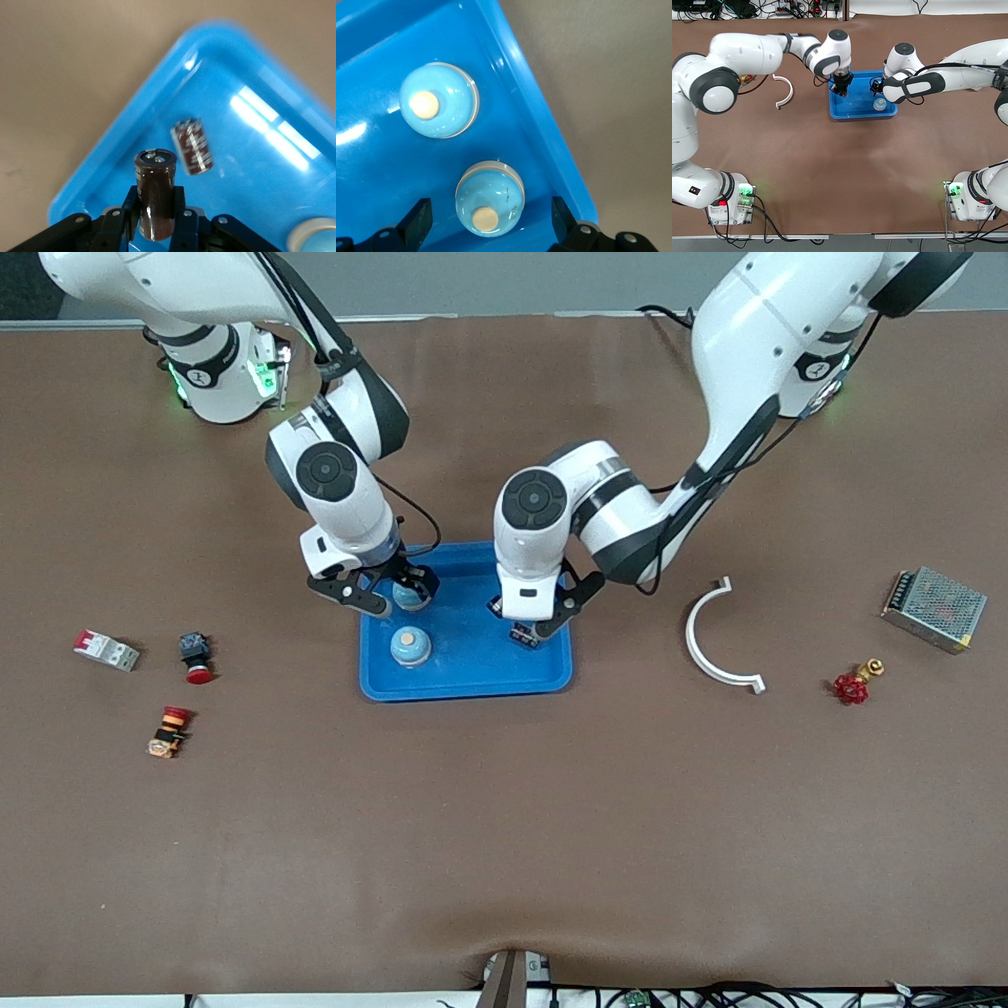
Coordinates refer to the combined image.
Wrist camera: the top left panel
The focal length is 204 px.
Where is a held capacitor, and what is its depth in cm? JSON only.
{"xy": [156, 193], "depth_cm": 13.0}
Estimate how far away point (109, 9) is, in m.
0.184
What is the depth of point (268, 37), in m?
0.182
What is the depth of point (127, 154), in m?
0.211
